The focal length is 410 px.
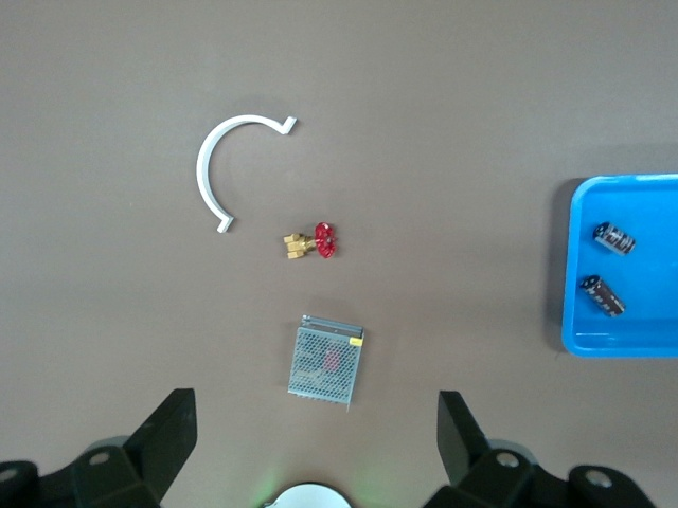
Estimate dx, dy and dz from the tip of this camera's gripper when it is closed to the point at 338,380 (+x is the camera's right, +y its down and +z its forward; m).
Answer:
(0.004, 0.125, 0.465)

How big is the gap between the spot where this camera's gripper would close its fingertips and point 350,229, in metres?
0.470

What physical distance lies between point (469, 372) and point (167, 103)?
0.618m

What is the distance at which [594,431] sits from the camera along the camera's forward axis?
0.653 m

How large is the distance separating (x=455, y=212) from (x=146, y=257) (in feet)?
1.589

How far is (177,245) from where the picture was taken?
2.110 feet

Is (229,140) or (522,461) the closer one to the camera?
(522,461)

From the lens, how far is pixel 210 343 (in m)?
0.670

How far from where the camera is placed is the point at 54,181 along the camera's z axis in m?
0.637

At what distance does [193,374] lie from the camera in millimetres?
682

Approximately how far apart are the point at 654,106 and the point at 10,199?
3.181 feet

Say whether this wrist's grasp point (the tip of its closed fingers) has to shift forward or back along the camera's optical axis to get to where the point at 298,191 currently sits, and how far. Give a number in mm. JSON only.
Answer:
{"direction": "forward", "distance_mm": 451}

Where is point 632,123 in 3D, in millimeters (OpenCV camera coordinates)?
(406, -189, 568)

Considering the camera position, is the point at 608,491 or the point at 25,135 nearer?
the point at 608,491

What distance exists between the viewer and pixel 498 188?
59.6 centimetres

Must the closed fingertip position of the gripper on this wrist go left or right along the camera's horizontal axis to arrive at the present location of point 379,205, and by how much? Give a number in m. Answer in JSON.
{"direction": "right", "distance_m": 0.066}

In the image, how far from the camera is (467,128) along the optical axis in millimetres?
584

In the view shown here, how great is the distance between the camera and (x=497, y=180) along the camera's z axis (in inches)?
23.40

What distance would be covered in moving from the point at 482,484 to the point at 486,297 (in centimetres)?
56.4

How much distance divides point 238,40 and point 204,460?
682 mm

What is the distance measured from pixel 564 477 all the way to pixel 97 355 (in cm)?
80.1

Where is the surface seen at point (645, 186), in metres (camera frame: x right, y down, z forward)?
(0.428, -0.101, 0.574)

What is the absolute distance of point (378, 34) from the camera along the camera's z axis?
56.9cm

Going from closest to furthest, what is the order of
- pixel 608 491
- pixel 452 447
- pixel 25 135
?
1. pixel 608 491
2. pixel 452 447
3. pixel 25 135

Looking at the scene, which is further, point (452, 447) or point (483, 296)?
point (483, 296)

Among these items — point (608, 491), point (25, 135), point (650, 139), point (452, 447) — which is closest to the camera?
point (608, 491)

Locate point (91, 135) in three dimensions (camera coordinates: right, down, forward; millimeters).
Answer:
(-382, -187, 621)
